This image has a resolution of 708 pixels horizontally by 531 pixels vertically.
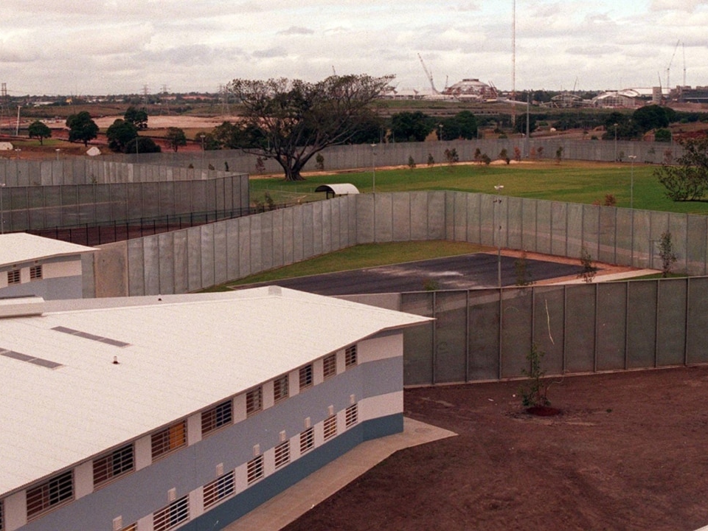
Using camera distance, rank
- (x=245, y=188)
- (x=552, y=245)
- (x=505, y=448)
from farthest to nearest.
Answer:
(x=245, y=188)
(x=552, y=245)
(x=505, y=448)

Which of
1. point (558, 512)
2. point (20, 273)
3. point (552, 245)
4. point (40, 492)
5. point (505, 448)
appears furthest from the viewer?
point (552, 245)

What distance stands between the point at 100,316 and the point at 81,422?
26.8 feet

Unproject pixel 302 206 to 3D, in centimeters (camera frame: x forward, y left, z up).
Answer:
(6347, 302, 346)

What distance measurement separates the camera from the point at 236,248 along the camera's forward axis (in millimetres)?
56630

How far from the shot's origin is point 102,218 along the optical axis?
68162 millimetres

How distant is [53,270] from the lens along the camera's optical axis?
4217 cm

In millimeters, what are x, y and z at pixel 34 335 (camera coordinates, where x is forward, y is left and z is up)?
(25201, 7435, -1622)

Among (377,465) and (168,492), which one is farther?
(377,465)

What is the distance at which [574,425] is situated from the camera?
2970 cm

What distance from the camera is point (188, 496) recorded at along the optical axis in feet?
71.5

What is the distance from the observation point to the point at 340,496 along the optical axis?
24585 mm

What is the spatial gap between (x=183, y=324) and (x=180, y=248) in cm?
2460

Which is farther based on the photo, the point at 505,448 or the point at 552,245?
the point at 552,245

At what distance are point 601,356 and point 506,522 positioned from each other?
44.2 feet

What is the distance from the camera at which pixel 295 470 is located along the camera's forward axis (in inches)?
998

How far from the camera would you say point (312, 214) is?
64.5 meters

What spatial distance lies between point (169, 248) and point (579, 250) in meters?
23.9

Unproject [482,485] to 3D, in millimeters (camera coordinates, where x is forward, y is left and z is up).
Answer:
(25104, -3023, -5171)

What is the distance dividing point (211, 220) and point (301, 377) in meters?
46.8

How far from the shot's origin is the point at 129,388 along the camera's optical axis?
21.9 m

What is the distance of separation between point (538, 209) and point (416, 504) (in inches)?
1639
